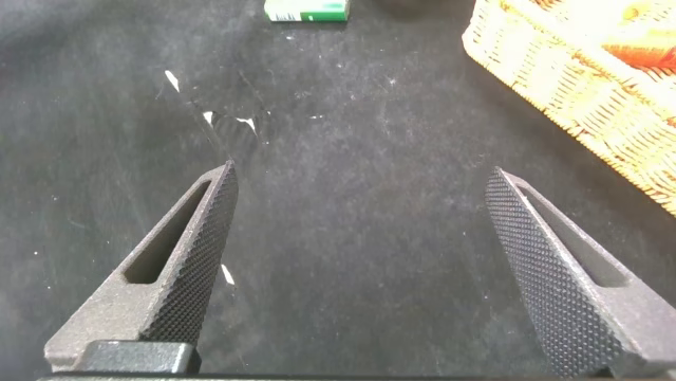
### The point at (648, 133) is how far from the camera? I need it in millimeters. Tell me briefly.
It's 207 millimeters away.

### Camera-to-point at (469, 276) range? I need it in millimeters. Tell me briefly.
It's about 231 millimeters away.

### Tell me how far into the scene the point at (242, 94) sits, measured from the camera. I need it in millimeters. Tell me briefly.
The camera is 320 millimeters from the point at (242, 94).

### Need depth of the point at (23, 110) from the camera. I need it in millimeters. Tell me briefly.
Its depth is about 350 millimeters.

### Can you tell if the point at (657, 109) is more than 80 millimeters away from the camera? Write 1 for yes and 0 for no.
1

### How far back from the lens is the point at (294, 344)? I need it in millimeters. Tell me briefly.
The point at (294, 344) sits about 231 millimeters away.

